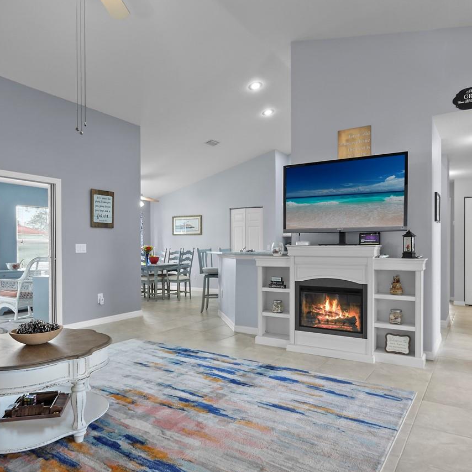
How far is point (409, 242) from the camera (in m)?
3.453
